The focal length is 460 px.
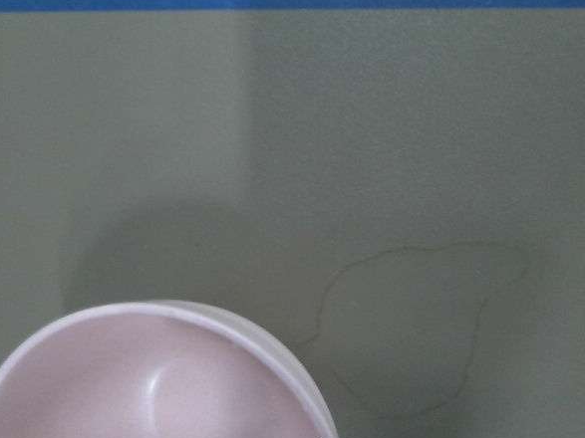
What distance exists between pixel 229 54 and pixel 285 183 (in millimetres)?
55

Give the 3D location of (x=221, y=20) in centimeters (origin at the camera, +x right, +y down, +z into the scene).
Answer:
(-2.7, -7.7, 17.8)

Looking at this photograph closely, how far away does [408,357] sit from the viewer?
18.2 cm

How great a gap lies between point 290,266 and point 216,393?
0.06m

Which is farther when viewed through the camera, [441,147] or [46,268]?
[46,268]

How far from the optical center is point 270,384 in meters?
0.19

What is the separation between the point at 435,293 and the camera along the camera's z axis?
17.7cm

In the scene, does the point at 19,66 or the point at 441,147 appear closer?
the point at 441,147

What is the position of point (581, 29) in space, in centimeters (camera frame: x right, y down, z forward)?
(10.1, -6.7, 15.9)

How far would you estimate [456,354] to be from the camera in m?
0.18

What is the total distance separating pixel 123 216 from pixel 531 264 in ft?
0.53

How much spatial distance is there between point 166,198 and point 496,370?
0.484 ft

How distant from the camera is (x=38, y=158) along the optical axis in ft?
0.64

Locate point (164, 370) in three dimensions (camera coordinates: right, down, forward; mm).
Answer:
(-52, 63, 190)

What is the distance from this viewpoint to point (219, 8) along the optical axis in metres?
0.18

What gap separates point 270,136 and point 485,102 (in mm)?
81

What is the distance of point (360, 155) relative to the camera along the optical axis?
0.576 ft

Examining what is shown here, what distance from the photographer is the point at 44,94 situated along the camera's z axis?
192 mm

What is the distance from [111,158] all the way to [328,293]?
105 mm

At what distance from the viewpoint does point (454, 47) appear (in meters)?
0.17

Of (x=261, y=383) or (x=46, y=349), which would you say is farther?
(x=261, y=383)
